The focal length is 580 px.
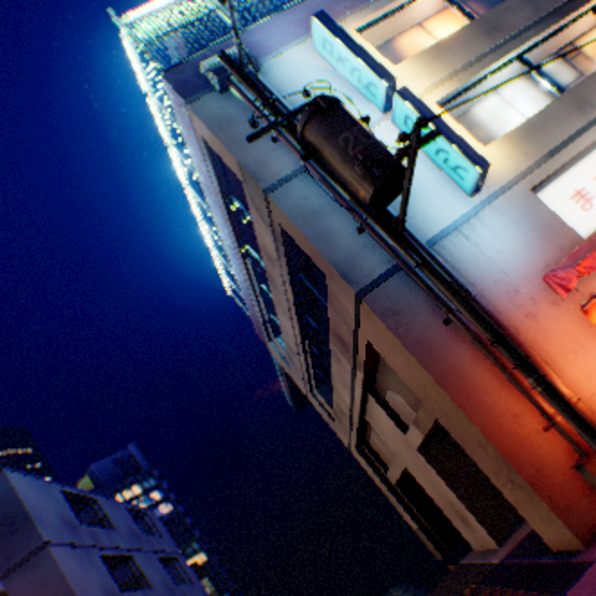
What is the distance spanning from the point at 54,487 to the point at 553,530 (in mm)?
19491

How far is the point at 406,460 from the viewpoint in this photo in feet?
58.9

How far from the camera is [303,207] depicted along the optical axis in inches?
464

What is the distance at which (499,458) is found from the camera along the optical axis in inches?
379

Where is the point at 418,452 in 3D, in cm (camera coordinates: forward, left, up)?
(1587, -346, -435)

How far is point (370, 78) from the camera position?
1221 cm

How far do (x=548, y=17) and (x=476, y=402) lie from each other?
1017cm

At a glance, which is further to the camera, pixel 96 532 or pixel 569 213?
pixel 96 532

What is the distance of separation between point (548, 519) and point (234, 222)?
11.4 metres

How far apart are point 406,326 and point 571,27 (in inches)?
389

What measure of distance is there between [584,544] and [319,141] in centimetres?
754

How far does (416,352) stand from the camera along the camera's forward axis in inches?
406

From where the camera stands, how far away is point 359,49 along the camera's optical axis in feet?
40.3

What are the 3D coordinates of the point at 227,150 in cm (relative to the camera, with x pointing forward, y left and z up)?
(1252, 140, 313)

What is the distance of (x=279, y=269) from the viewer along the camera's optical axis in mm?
15208

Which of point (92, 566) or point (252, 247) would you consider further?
point (92, 566)

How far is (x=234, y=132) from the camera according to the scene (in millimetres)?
12709

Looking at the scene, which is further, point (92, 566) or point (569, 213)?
point (92, 566)

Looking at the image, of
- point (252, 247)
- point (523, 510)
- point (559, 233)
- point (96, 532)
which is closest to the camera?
point (523, 510)

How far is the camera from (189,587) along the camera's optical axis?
3054 cm

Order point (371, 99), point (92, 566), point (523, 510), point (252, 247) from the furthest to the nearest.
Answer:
point (92, 566) > point (252, 247) > point (371, 99) > point (523, 510)

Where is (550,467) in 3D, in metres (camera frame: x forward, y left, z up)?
(9.28, -4.30, -2.87)

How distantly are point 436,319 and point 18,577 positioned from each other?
628 inches
